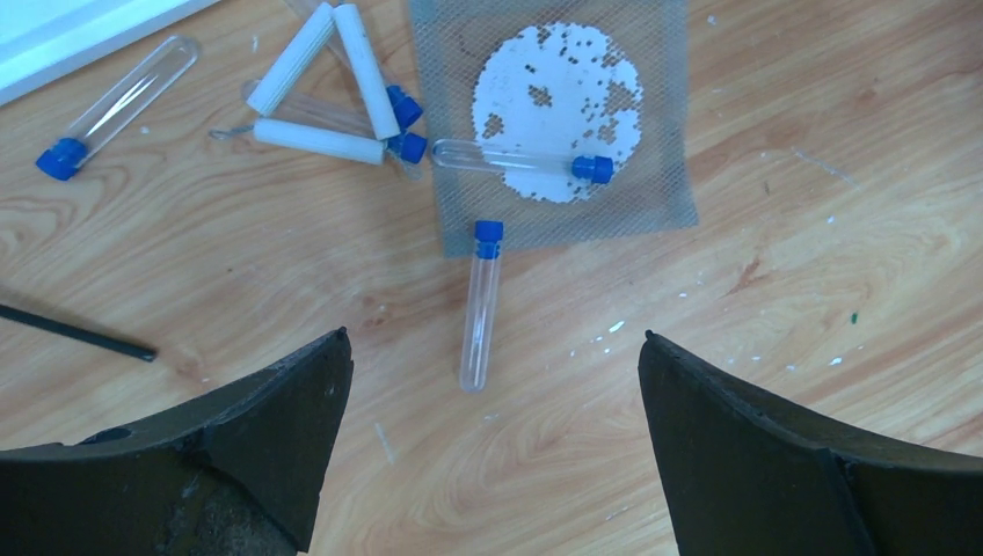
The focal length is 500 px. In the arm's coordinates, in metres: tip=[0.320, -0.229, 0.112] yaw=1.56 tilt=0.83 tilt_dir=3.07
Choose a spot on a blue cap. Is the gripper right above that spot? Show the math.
Blue cap: at (59, 159)
Spot straight below the gripper: (483, 308)
Error right in the image ≈ -0.185 m
Error up in the image ≈ 0.064 m
Image right, in the arm's axes = (cos(yaw), sin(yaw)) = (cos(1.56), sin(1.56)) = (0.011, 1.000)
Image up, in the arm's axes = (-sin(yaw), cos(yaw)) = (-1.000, 0.011)
Move = error right × image right + error up × image up = -0.185 × (0.011, 1.000) + 0.064 × (-1.000, 0.011) = (-0.066, -0.184) m
Goal = tip + move = (0.320, -0.229) + (-0.066, -0.184) = (0.254, -0.413) m
Distance to move = √((-0.066)² + (-0.184)²) = 0.195 m
Lined up (within 0.02 m)? 0.195 ≥ 0.02, so no
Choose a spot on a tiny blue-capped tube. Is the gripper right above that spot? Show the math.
Tiny blue-capped tube: at (489, 231)
Spot straight below the gripper: (483, 308)
Error right in the image ≈ 0.003 m
Error up in the image ≈ 0.036 m
Image right, in the arm's axes = (cos(yaw), sin(yaw)) = (cos(1.56), sin(1.56)) = (0.011, 1.000)
Image up, in the arm's axes = (-sin(yaw), cos(yaw)) = (-1.000, 0.011)
Move = error right × image right + error up × image up = 0.003 × (0.011, 1.000) + 0.036 × (-1.000, 0.011) = (-0.036, 0.003) m
Goal = tip + move = (0.320, -0.229) + (-0.036, 0.003) = (0.284, -0.226) m
Distance to move = √((-0.036)² + 0.003²) = 0.036 m
Lined up (within 0.02 m)? 0.036 ≥ 0.02, so no
